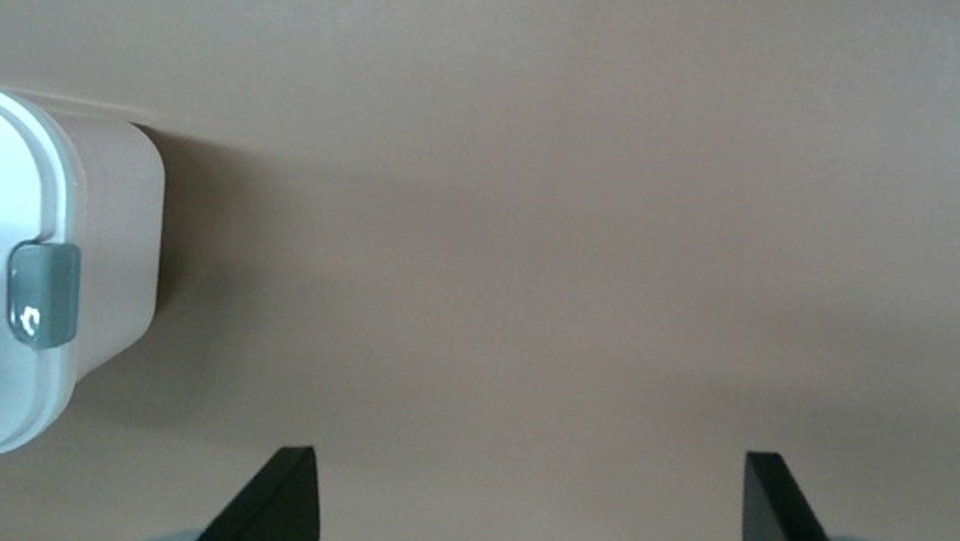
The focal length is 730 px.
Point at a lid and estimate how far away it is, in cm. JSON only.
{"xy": [30, 259], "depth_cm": 44.5}
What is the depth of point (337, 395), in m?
0.621
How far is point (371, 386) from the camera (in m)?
0.618
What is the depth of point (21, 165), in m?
0.443
